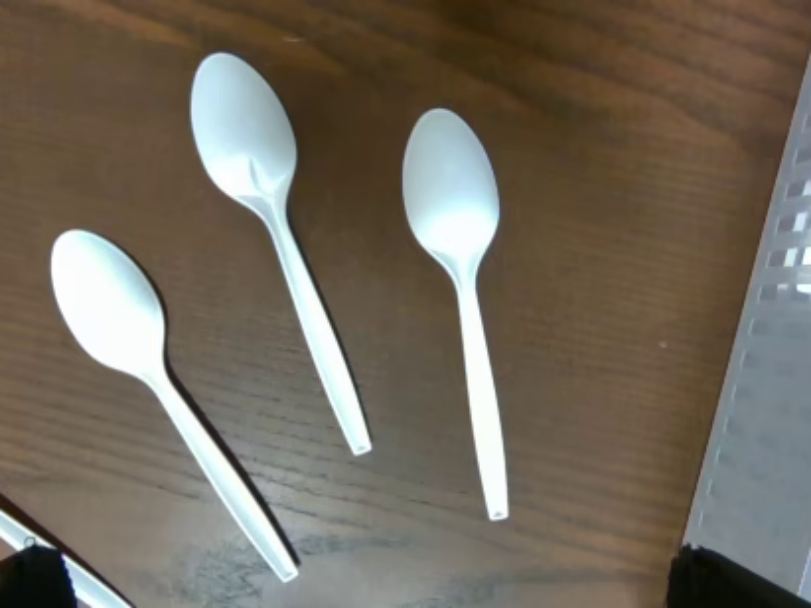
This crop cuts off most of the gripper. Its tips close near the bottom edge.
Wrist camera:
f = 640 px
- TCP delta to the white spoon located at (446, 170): right: 1 in, then up: 1 in, then forward: 7 in
